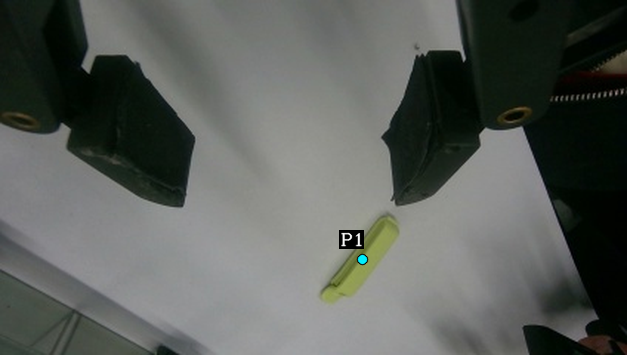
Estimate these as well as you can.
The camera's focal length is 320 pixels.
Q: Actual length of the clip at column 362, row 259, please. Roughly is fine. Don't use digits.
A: Seven centimetres.
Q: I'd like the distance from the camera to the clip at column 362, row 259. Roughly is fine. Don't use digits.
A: Nineteen centimetres.
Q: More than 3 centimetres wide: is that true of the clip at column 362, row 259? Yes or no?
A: No.
